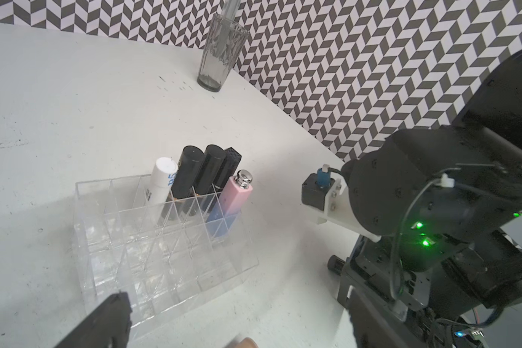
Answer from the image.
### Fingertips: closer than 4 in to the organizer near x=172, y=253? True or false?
false

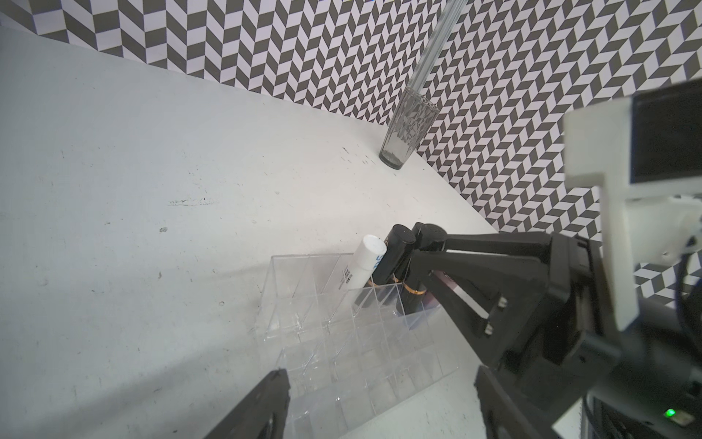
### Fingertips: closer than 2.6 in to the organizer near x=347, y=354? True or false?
false

